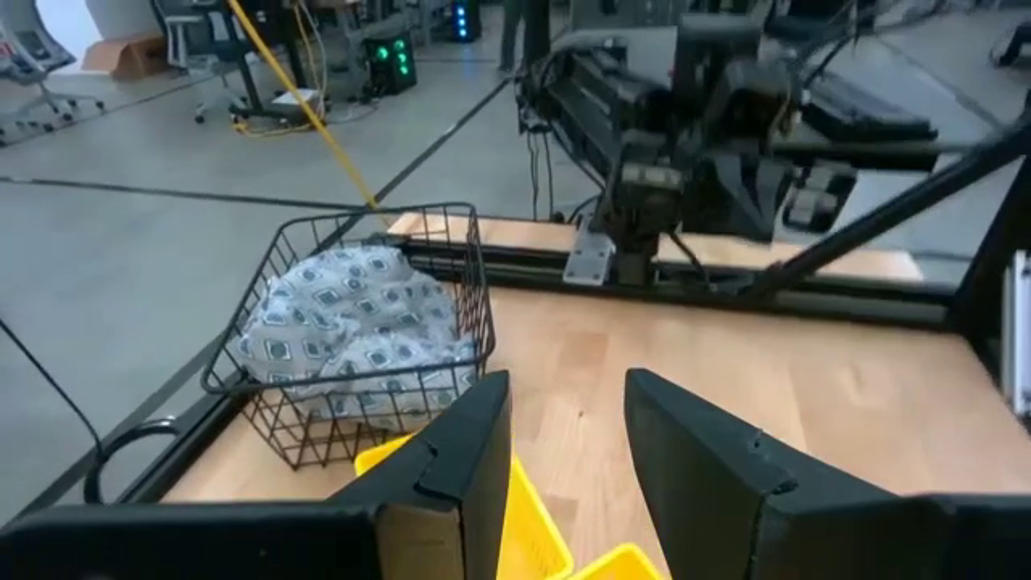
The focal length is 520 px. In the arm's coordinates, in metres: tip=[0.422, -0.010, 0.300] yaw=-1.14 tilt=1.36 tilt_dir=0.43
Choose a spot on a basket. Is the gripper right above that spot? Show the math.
Basket: at (535, 556)
Where the gripper would land: below the picture
Gap right in the picture ≈ -0.005 m
Gap up in the picture ≈ 0.131 m
Picture right, in the arm's axes = (cos(yaw), sin(yaw)) = (cos(-1.14), sin(-1.14)) = (0.418, -0.909)
Picture up, in the arm's axes = (-sin(yaw), cos(yaw)) = (0.909, 0.418)
Move = gap right × picture right + gap up × picture up = -0.005 × (0.418, -0.909) + 0.131 × (0.909, 0.418) = (0.117, 0.059) m
Goal = tip + move = (0.422, -0.010) + (0.117, 0.059) = (0.539, 0.049) m
Length of the move = √(0.117² + 0.059²) = 0.131 m
Lined up (within 0.02 m)? 0.131 ≥ 0.02, so no
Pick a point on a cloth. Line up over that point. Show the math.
Cloth: at (356, 316)
Where the gripper would land: below the picture
Gap right in the picture ≈ -0.173 m
Gap up in the picture ≈ 0.336 m
Picture right, in the arm's axes = (cos(yaw), sin(yaw)) = (cos(-1.14), sin(-1.14)) = (0.418, -0.909)
Picture up, in the arm's axes = (-sin(yaw), cos(yaw)) = (0.909, 0.418)
Move = gap right × picture right + gap up × picture up = -0.173 × (0.418, -0.909) + 0.336 × (0.909, 0.418) = (0.233, 0.298) m
Goal = tip + move = (0.422, -0.010) + (0.233, 0.298) = (0.655, 0.288) m
Length of the move = √(0.233² + 0.298²) = 0.378 m
Lined up already (within 0.02 m)? 0.378 ≥ 0.02, so no
